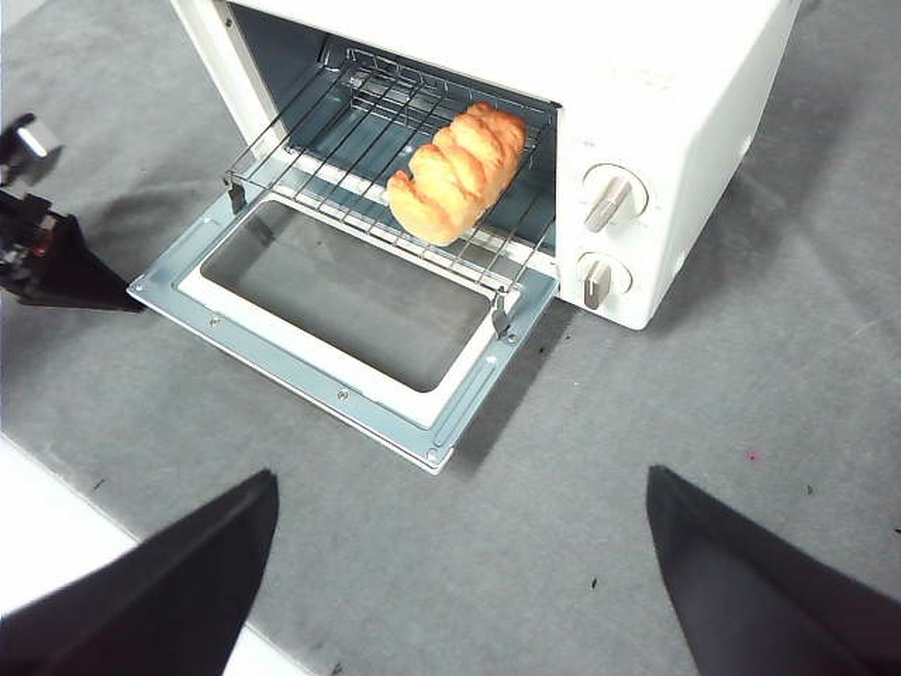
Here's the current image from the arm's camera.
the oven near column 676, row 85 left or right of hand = Right
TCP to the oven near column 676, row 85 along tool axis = 0.223 m
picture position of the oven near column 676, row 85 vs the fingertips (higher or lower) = Higher
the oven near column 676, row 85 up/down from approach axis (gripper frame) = Up 0.074 m
